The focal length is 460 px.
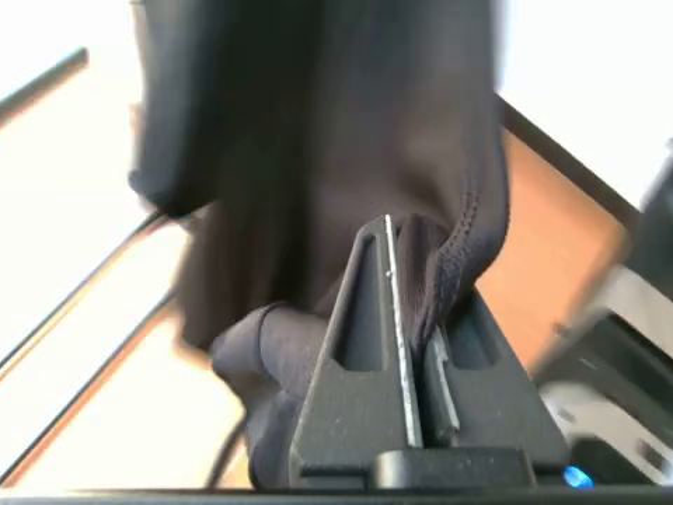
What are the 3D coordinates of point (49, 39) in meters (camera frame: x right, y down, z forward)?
(-0.752, -0.560, 1.248)

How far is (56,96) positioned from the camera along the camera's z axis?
1.22 m

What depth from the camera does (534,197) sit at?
1417mm

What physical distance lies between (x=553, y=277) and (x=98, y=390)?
1238mm

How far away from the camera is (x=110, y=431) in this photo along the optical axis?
102.2cm

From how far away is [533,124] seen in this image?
55.65 inches

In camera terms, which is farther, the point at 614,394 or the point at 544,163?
the point at 544,163

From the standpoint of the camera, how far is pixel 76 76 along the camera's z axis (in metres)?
1.25

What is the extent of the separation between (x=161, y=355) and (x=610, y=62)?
1.35 metres

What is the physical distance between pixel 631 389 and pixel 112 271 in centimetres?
107.7

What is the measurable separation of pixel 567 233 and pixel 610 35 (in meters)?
0.57

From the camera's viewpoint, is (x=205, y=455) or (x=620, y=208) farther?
(x=620, y=208)

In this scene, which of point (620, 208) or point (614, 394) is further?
point (620, 208)

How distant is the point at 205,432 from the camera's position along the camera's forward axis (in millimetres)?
1060

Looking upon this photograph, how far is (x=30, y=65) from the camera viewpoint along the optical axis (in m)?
1.23

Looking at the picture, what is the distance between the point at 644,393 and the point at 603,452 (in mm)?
70

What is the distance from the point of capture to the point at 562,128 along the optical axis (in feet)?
4.54

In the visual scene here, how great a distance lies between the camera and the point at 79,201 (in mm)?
1146

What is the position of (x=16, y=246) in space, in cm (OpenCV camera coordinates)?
(-72.9, -1.5, 108.7)

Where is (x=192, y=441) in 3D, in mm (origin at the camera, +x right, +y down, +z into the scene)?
(-322, 425, 1050)

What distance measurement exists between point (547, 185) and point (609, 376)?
1.19m

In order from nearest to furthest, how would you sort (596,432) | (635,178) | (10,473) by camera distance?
(596,432) → (10,473) → (635,178)

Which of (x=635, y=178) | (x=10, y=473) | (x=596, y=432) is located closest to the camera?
(x=596, y=432)
